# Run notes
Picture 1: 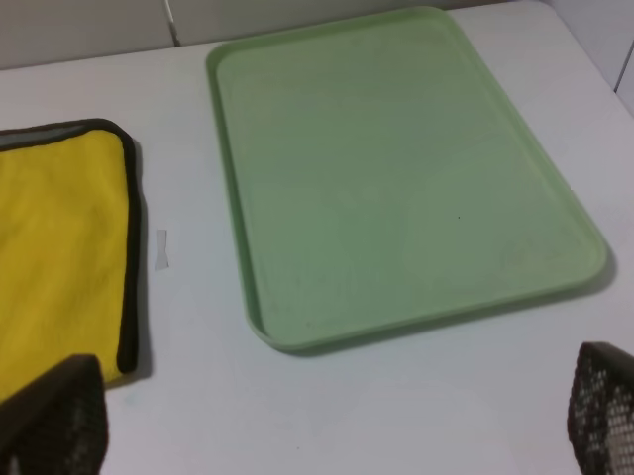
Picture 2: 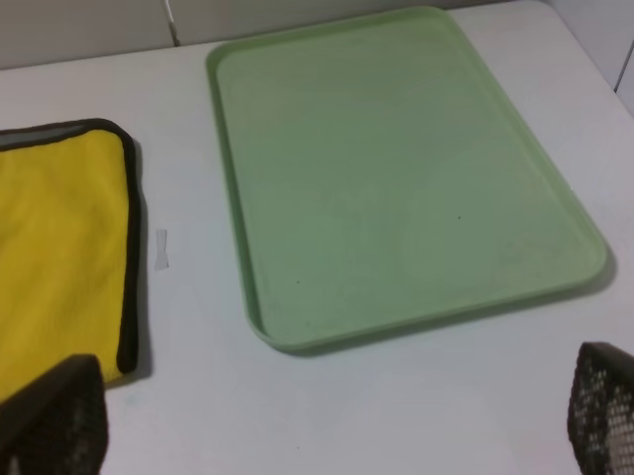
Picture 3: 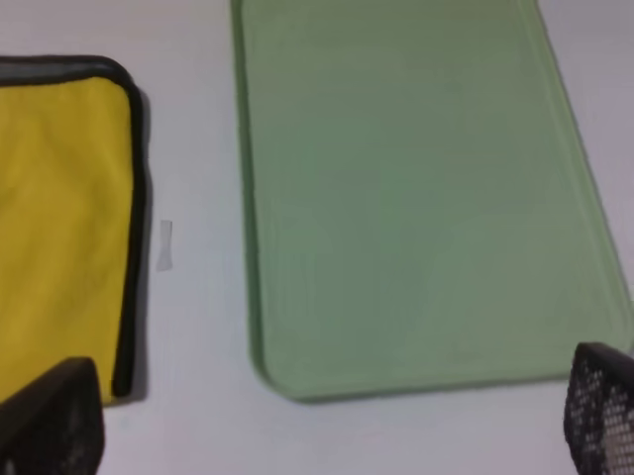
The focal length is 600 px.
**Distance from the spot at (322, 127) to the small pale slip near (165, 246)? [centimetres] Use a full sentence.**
The segment joining the small pale slip near (165, 246) and the spot at (322, 127) has a length of 15.2 cm.

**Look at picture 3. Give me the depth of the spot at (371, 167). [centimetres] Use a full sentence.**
The spot at (371, 167) appears at a camera distance of 46.5 cm.

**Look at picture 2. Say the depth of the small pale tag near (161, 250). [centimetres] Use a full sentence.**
The range from the camera to the small pale tag near (161, 250) is 47.2 cm.

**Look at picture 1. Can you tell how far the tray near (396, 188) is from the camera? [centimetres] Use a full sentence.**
The distance between the lens and the tray near (396, 188) is 50.1 cm.

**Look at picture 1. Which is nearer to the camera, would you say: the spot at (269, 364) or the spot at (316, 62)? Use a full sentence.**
Weighing the spot at (269, 364) against the spot at (316, 62) for camera distance, the nearer is the spot at (269, 364).

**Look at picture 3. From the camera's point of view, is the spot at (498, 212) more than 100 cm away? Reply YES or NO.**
NO

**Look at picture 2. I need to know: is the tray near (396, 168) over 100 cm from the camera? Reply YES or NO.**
NO

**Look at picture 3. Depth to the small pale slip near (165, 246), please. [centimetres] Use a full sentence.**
The camera is separated from the small pale slip near (165, 246) by 44.0 cm.

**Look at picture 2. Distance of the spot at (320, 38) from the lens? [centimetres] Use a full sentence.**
The z-distance from the camera to the spot at (320, 38) is 63.5 cm.

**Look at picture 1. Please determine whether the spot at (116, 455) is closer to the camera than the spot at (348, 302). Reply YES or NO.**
YES

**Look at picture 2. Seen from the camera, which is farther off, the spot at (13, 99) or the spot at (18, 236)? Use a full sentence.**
Of the spot at (13, 99) and the spot at (18, 236), the one with the larger depth is the spot at (13, 99).

